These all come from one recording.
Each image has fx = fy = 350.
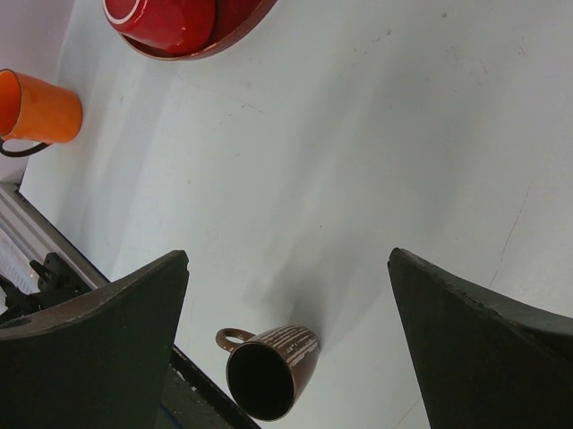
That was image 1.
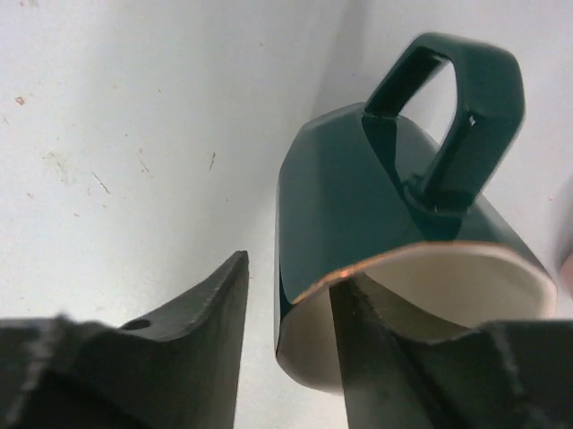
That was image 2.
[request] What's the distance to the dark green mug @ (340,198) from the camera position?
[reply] ~0.133 meters
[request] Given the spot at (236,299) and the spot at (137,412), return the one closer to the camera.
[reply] the spot at (137,412)
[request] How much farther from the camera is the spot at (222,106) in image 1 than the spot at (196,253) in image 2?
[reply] 0.185 meters
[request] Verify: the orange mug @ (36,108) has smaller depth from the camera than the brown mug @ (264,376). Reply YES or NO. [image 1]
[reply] NO
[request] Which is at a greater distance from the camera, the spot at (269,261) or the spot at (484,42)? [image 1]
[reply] the spot at (269,261)
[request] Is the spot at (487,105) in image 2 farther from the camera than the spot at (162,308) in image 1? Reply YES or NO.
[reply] NO
